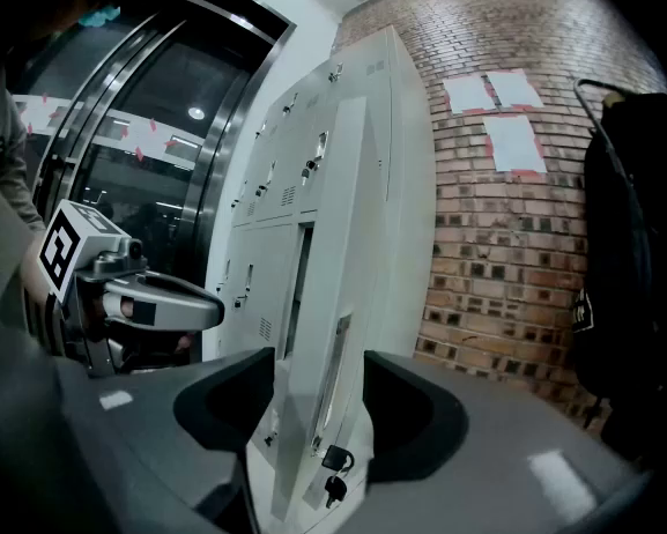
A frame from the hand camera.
camera range to the point at (214, 206): 31.7 inches
far object the point at (428, 154) vs the point at (219, 245): the point at (219, 245)
range to the point at (199, 253): 30.6 inches
camera-to-point at (461, 290) distance: 21.2 inches
3D distance between the point at (474, 234) and the point at (461, 290): 8.1 inches
